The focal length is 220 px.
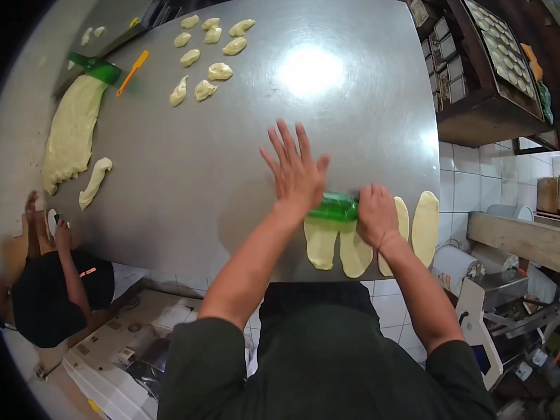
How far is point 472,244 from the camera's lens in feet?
3.724

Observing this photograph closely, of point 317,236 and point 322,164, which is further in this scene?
point 317,236

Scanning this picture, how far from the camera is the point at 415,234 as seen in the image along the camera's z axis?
0.450 metres

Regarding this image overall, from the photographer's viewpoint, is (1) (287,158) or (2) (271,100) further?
(2) (271,100)

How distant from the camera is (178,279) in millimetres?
1148

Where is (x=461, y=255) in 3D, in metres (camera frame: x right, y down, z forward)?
(1.106, 0.285, 0.954)

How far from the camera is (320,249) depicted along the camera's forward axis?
485 millimetres

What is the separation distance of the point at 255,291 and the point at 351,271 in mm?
262

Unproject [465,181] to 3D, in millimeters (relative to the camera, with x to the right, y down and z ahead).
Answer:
(1344, -219, 1130)

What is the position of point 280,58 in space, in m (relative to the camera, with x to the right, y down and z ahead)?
(-0.013, -0.394, 0.462)

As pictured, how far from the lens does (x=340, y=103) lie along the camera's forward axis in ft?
1.486

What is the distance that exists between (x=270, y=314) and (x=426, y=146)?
597mm

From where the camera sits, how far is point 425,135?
0.425m

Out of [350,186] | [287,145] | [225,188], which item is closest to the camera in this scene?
[287,145]

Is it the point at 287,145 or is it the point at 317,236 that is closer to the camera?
the point at 287,145

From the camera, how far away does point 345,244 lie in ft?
1.583

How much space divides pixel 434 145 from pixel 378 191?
22.5 cm

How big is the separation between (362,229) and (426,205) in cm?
20.6

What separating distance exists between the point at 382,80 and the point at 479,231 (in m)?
1.435

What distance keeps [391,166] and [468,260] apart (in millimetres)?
1046

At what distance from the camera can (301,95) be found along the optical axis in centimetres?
46.5

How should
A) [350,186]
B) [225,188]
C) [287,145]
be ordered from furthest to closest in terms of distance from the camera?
[225,188] > [350,186] > [287,145]

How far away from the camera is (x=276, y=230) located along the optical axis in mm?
368
